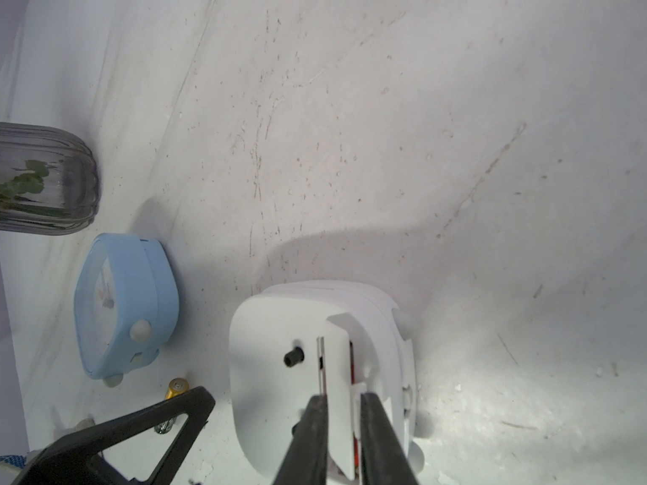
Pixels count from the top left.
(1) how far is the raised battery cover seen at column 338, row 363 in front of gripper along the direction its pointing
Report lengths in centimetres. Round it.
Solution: 2 cm
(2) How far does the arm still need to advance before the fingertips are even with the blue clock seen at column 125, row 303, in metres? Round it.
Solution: 0.09 m
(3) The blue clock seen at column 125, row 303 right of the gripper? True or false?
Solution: False
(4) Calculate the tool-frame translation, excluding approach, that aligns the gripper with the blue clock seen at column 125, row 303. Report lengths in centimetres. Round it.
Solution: 15 cm left, 3 cm down
